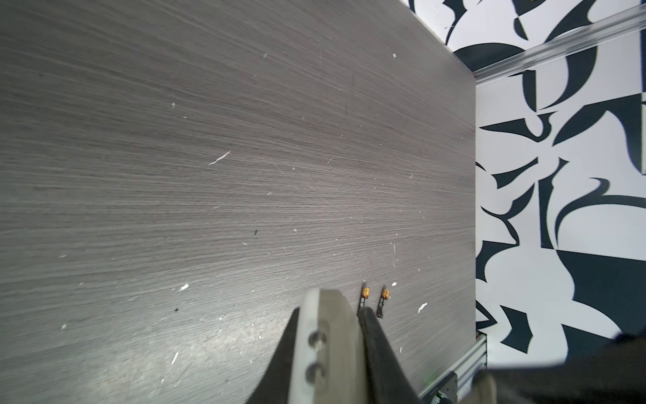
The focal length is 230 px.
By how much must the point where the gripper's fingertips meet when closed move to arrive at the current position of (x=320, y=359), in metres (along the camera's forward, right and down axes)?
(-0.034, -0.002, -0.009)

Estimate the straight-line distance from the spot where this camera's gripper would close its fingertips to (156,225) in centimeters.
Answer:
18.2

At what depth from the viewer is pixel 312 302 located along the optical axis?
0.240ft

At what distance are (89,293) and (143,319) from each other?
42 millimetres

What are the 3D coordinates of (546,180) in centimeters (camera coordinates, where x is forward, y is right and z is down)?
(58.0, 55.2, -2.8)

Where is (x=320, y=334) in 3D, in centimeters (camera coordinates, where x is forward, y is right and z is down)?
(6.5, -0.3, 3.8)

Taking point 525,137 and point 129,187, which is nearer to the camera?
point 129,187

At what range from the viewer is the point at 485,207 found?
0.681 meters

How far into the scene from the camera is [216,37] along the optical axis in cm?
22.7

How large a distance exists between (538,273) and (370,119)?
1.964 feet

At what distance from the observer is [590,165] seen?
1.718ft

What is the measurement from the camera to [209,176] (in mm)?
221

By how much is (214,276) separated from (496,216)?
0.737 meters

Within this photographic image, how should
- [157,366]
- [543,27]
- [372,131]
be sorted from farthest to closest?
[543,27] > [372,131] > [157,366]

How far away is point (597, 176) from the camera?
0.515 m

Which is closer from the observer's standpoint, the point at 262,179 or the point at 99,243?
the point at 99,243

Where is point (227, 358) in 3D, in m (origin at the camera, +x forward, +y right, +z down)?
(0.228, -0.104, 0.156)

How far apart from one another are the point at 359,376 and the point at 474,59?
81.2 cm

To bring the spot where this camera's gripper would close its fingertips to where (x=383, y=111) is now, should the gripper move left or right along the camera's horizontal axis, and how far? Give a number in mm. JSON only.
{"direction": "right", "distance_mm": 91}

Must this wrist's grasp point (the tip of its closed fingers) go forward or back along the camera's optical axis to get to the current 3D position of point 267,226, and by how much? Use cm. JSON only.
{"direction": "forward", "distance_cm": 16.3}

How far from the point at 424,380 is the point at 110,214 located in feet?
1.857

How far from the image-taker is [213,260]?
22.1 centimetres

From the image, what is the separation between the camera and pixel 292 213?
0.277 metres

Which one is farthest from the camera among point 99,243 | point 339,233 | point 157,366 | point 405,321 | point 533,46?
point 533,46

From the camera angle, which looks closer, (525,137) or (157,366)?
(157,366)

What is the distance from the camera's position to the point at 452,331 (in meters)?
0.536
